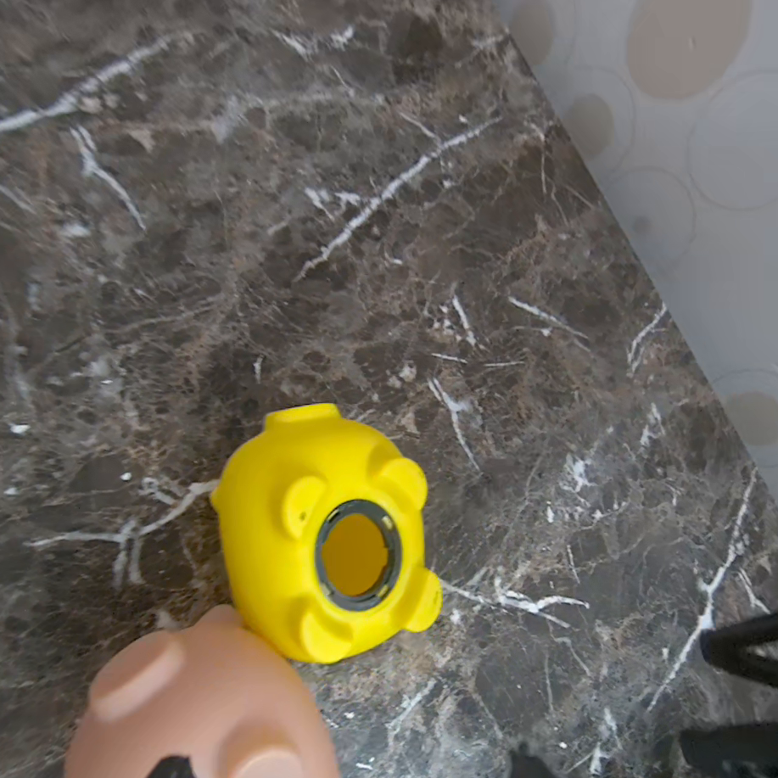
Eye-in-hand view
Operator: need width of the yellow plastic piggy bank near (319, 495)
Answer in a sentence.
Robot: I'd say 94 millimeters.
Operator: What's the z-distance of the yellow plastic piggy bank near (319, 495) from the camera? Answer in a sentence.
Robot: It's about 240 millimeters away.
